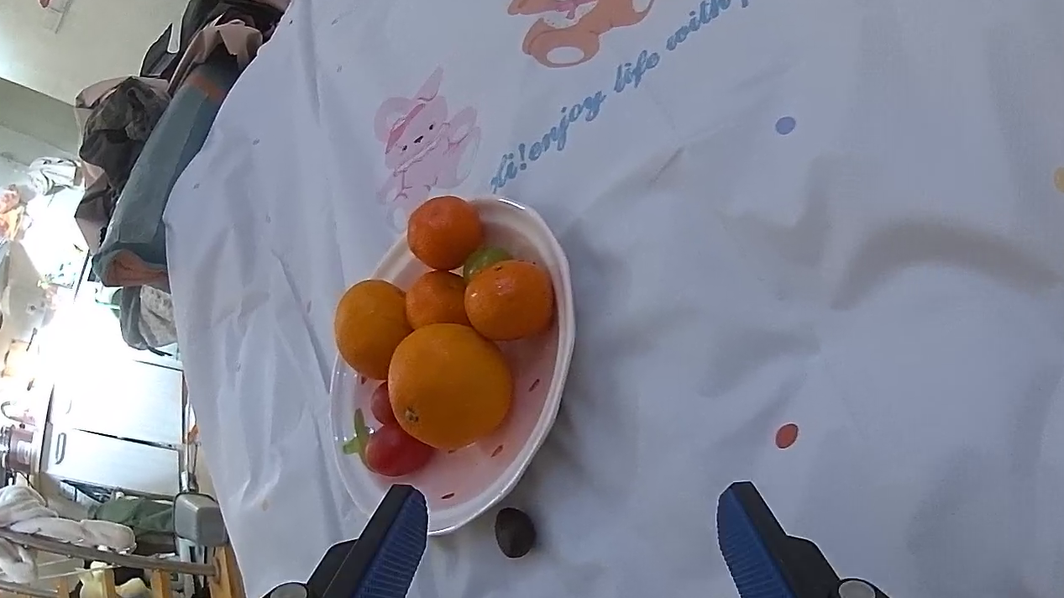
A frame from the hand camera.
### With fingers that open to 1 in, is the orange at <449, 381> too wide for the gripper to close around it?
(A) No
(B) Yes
(B) Yes

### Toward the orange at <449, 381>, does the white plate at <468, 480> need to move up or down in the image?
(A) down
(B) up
(B) up

